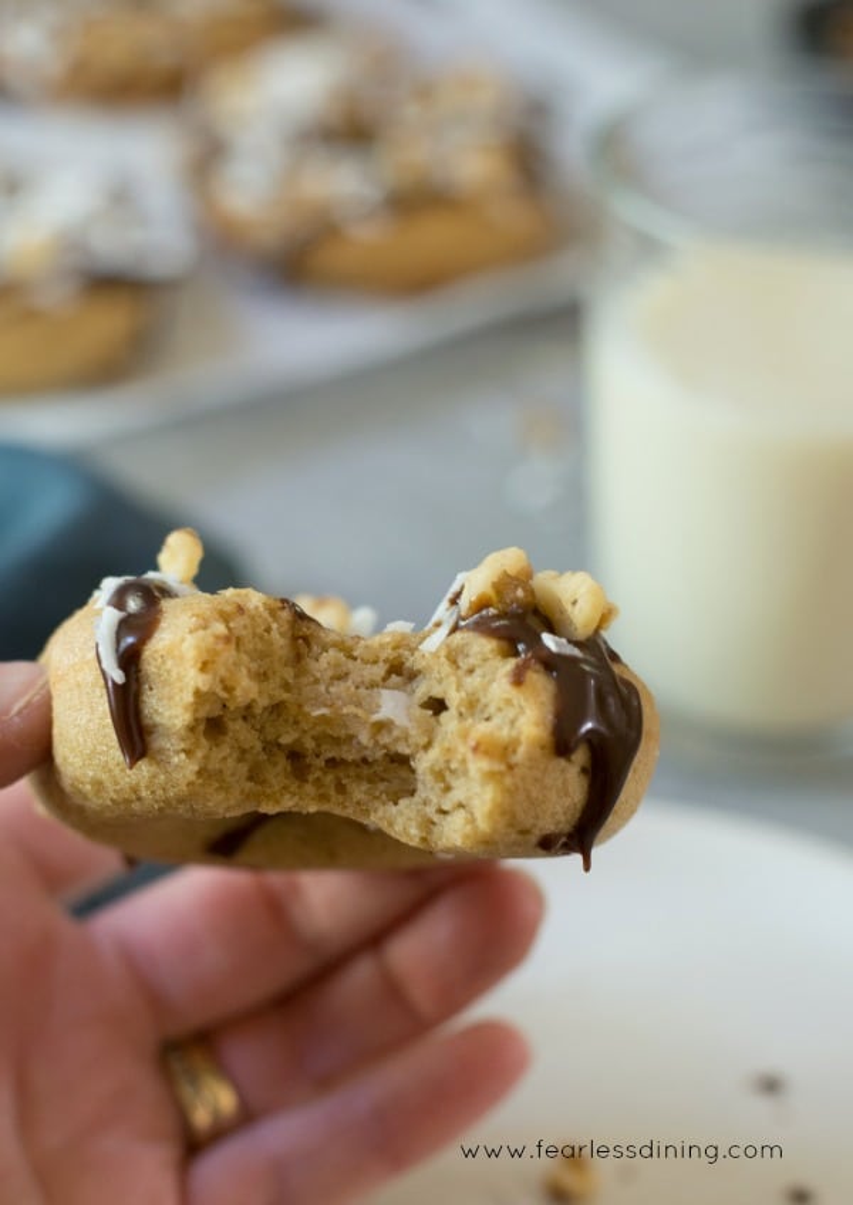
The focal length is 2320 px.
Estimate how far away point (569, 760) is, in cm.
27.4
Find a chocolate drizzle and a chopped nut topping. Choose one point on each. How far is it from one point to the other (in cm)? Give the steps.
Chocolate drizzle: pixel (576, 712), depth ≈ 27.3 cm
Chopped nut topping: pixel (573, 603), depth ≈ 28.4 cm
Gap across the image ≈ 1.3 cm
Depth gap = 28.4 - 27.3 = 1.1 cm
Straight-line distance = √(gap across the image² + depth gap²) = √(1.3² + 1.1²) = 1.7 cm
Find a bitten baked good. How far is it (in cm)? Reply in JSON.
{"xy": [346, 722], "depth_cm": 28.3}
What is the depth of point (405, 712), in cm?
28.3
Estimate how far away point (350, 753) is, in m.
0.285
